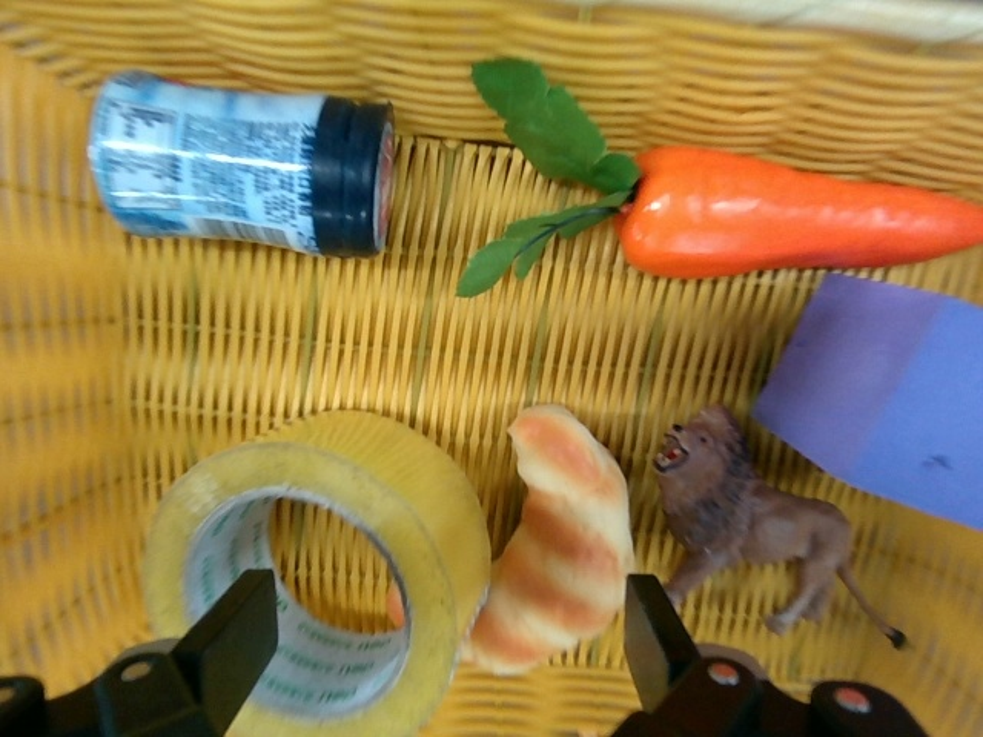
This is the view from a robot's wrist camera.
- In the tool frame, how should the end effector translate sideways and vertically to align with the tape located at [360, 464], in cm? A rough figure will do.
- Aligning the claw with the tape located at [360, 464] in the gripper's own frame takes 3 centimetres to the left and 3 centimetres up.
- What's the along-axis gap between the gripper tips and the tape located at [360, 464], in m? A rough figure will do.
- The tape located at [360, 464]: 0.02 metres.
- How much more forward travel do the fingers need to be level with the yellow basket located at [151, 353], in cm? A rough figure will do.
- The yellow basket located at [151, 353]: 7 centimetres.
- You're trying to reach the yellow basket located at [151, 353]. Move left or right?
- Confirmed: left.
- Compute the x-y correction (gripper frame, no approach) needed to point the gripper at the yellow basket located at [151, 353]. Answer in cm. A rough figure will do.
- Shift 12 centimetres to the left and 6 centimetres up.
